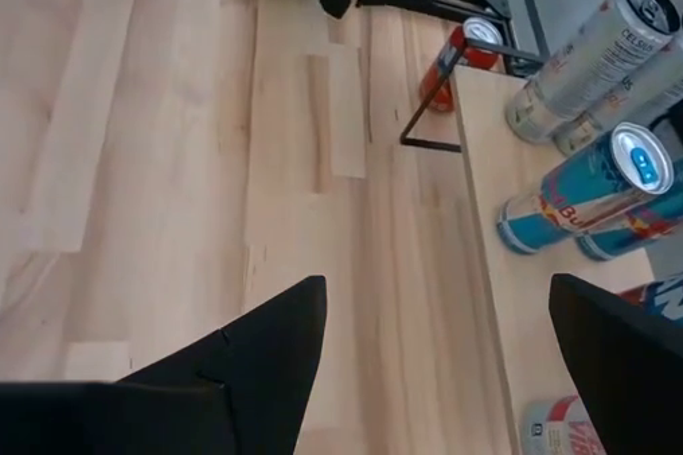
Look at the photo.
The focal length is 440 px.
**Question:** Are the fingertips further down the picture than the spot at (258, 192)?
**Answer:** yes

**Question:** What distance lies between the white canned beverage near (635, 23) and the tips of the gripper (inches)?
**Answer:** 12.1 in

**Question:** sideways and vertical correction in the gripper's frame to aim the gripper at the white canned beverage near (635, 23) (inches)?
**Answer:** right 6.3 in, then up 3.0 in

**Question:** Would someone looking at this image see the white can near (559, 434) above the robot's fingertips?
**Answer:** no

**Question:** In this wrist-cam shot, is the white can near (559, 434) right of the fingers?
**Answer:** yes

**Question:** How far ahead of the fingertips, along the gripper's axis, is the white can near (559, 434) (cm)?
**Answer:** 11.6 cm

